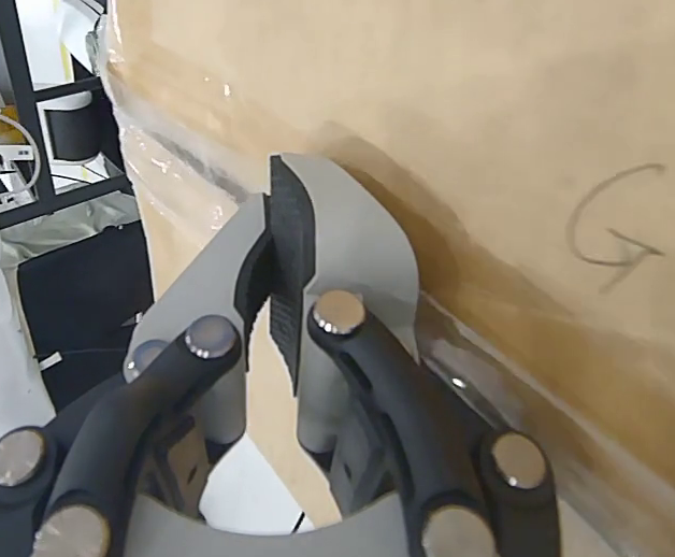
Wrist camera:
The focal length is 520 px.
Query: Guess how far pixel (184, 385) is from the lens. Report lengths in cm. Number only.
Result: 8
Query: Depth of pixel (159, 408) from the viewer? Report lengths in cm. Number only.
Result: 8
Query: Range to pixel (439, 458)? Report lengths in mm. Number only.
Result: 72
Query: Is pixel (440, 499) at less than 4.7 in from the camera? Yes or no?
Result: Yes
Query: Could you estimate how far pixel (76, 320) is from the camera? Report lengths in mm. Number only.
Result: 855
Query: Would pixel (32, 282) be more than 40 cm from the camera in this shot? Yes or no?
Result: Yes
